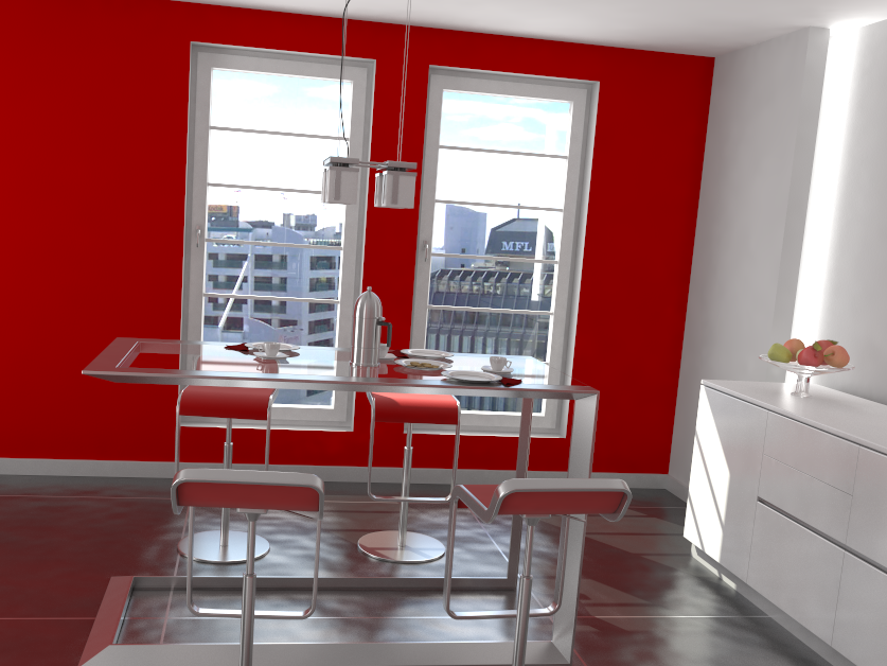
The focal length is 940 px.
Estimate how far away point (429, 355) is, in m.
3.764
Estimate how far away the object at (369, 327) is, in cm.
343.5
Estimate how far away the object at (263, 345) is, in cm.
366.2
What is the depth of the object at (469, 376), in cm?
327.6
